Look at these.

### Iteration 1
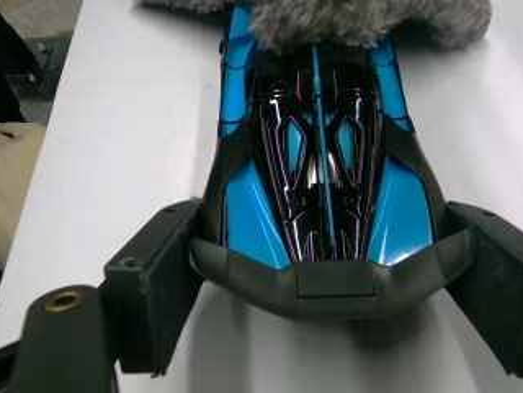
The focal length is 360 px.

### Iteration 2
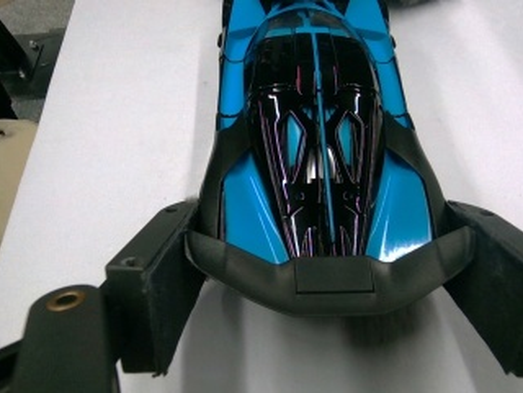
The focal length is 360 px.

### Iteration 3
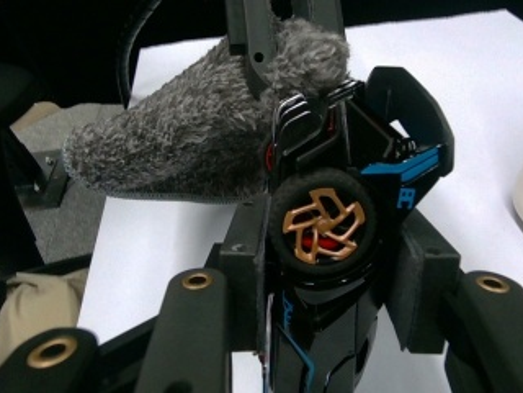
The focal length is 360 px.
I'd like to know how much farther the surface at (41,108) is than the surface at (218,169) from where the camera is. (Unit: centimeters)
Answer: 136.9
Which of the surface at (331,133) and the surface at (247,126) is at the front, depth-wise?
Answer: surface at (331,133)
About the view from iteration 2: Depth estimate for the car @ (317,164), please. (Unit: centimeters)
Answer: 8.1
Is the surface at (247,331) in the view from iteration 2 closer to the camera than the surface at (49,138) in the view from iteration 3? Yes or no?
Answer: yes
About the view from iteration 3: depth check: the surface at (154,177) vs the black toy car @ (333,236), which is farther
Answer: surface at (154,177)
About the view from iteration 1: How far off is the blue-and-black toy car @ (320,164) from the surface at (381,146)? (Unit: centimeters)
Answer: 1.7
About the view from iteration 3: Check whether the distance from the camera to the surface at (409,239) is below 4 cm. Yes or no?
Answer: no
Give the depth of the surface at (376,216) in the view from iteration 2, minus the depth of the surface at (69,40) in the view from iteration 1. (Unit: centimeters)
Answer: -116.9
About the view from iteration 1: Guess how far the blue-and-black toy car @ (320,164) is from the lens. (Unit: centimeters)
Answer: 8.4
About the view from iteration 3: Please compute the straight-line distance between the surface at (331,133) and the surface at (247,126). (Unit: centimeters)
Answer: 4.9
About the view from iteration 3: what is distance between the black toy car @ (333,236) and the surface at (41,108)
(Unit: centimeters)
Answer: 174.7
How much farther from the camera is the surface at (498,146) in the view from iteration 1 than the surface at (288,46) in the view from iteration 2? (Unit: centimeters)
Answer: 3.5
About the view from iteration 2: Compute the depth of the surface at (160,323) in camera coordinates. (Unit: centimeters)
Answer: 6.9
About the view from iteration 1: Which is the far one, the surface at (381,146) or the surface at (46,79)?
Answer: surface at (46,79)
